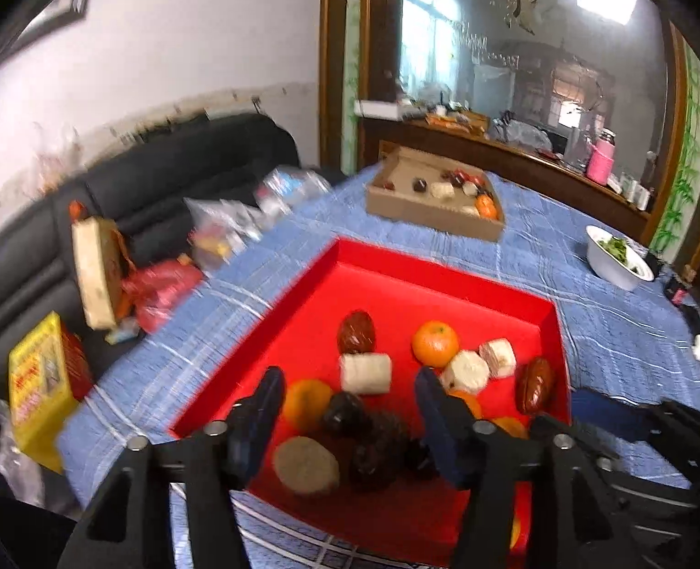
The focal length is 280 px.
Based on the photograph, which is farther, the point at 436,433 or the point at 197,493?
the point at 436,433

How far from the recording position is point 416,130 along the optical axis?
0.921 meters

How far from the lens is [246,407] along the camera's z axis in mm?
78

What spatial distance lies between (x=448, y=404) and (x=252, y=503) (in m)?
0.129

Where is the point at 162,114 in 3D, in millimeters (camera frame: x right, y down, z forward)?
(-769, -713, 813)

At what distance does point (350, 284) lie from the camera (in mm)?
279

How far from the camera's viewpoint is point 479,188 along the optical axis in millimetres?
487

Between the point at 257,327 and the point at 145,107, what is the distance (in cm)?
119.5

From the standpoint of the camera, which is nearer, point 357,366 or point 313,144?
point 357,366

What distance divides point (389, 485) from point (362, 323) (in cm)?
11.7

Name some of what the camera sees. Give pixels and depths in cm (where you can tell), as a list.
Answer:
- cardboard box (435, 214): 36.8 cm
- black sofa (168, 164): 78.5 cm
- red tray (397, 260): 27.3 cm
- yellow box (40, 383)
- dark round fruit (345, 413): 13.7 cm

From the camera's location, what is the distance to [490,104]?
2676 millimetres

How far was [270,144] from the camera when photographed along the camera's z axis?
108.4cm

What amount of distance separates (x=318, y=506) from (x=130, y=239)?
3.114ft

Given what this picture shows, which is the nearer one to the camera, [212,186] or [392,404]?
[392,404]

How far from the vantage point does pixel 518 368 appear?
7.97 inches

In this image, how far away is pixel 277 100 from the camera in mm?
1216

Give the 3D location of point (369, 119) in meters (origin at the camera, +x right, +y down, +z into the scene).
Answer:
(0.083, -0.694, 1.044)
